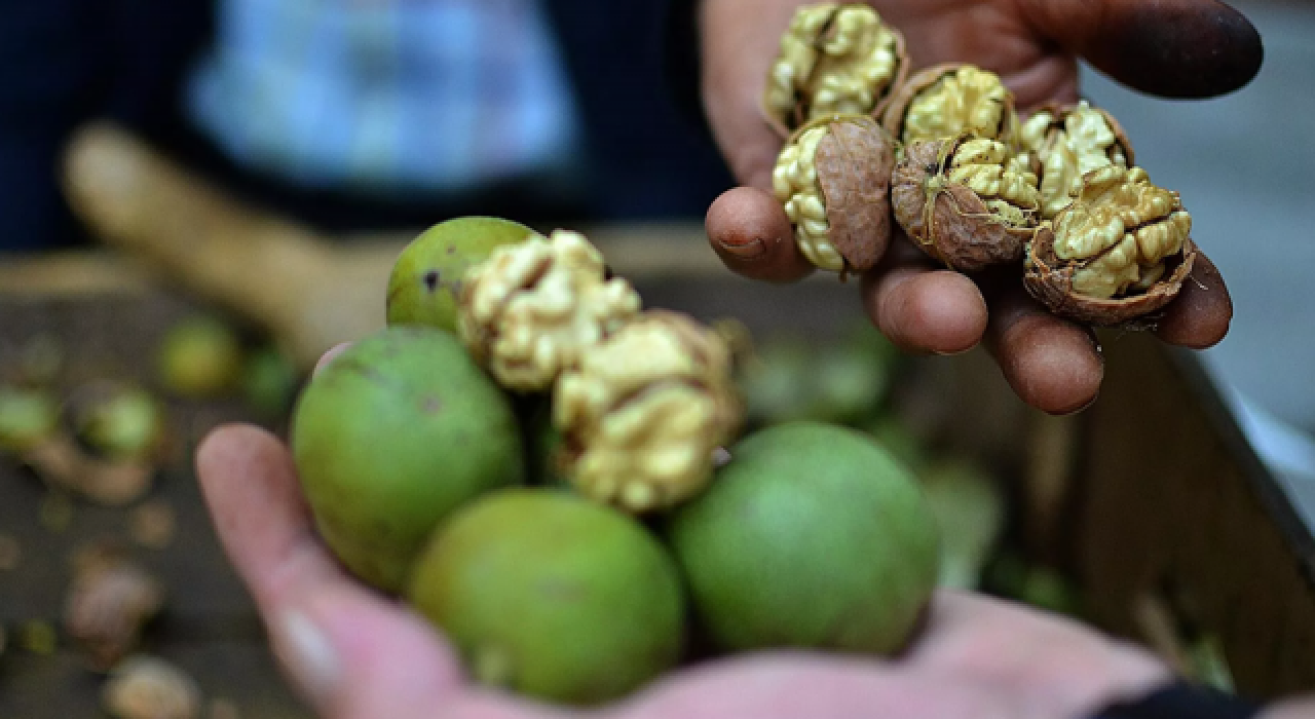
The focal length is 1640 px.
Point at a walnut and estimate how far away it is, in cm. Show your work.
Location: (647, 413)
Edge pixels: (595, 497), (700, 327)
Size in the image = sqrt((700 - 595)**2 + (497 - 327)**2) = 200 px
Real size ~ 3.4 cm
Distance from the camera = focal length * real size / size in the image = 1640 * 3.4 / 200 = 27.9 cm
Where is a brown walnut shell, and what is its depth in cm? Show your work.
Location: (1097, 309)
Edge pixels: (1023, 278), (1177, 294)
Size in the image = sqrt((1177 - 1023)**2 + (294 - 278)**2) = 155 px
Real size ~ 3.2 cm
Distance from the camera = focal length * real size / size in the image = 1640 * 3.2 / 155 = 33.9 cm
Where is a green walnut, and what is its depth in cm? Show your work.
Location: (554, 596)
Edge pixels: (419, 556), (682, 635)
Size in the image = sqrt((682 - 419)**2 + (635 - 556)**2) = 275 px
Real size ~ 4.2 cm
Distance from the camera = focal length * real size / size in the image = 1640 * 4.2 / 275 = 25.0 cm
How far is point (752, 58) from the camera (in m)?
0.445
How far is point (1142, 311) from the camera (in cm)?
33.6
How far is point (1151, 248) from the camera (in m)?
0.333
